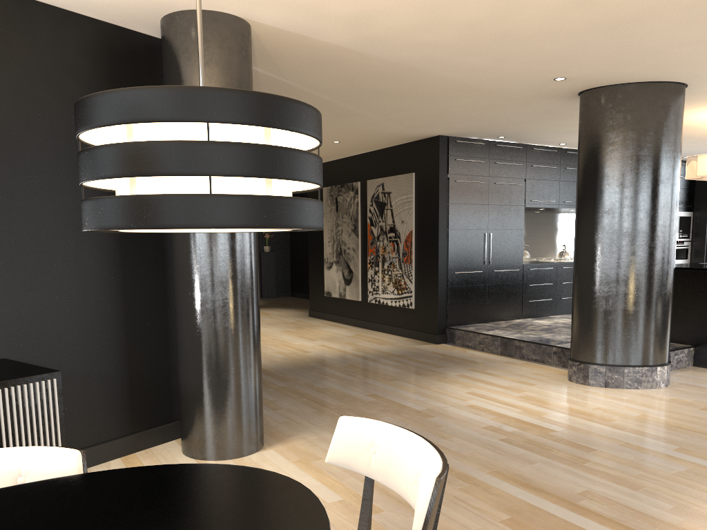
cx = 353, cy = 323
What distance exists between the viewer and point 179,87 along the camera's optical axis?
3.66 ft

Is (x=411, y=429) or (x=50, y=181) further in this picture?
(x=411, y=429)

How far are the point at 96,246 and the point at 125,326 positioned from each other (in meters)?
0.55

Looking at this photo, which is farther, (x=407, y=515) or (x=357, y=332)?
(x=357, y=332)

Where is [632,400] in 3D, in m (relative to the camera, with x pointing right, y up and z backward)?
(2.41, -0.67, -5.26)

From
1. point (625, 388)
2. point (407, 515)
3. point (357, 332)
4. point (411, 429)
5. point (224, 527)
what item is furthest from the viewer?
point (357, 332)

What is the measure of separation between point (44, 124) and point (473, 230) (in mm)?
5899

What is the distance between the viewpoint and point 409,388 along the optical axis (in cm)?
576

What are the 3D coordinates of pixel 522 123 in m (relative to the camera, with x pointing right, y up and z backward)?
(1.98, 2.35, -7.17)

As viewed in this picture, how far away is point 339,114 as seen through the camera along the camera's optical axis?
6512mm

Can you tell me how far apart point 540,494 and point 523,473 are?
312mm

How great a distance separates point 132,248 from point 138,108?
3.03 m

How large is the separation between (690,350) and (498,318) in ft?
8.84

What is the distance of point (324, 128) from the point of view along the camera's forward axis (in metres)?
7.34

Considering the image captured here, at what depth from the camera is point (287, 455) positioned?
4.01m

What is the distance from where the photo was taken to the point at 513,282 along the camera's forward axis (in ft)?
28.9

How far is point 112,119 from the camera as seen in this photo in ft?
3.77

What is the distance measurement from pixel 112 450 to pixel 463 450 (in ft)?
7.52

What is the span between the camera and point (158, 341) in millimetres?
4191

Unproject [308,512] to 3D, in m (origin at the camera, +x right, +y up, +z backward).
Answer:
(-0.10, -0.44, -1.41)

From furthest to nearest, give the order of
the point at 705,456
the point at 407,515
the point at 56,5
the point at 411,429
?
the point at 411,429 > the point at 705,456 > the point at 56,5 > the point at 407,515

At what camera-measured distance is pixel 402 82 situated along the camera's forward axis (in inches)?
206

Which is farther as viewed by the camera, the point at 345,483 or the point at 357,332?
the point at 357,332
